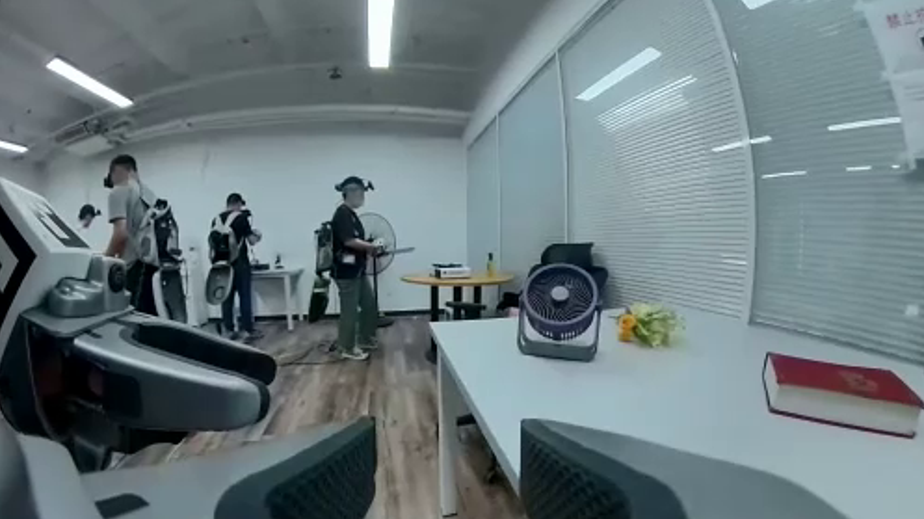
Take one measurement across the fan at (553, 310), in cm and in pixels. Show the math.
True size ≈ 16.0 cm
Endpoints: (518, 308), (598, 314)
Size in pixels = √((598 − 518)² + (314 − 308)²) = 80 px
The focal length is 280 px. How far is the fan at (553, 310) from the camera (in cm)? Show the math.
Depth = focal length × true size / size in pixels = 280 × 16.0 / 80 = 56.0 cm
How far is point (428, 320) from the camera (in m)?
3.88
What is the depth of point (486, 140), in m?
3.03
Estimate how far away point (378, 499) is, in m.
1.00
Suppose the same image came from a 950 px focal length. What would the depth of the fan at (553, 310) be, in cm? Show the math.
Depth = focal length × true size / size in pixels = 950 × 16.0 / 80 = 190.0 cm
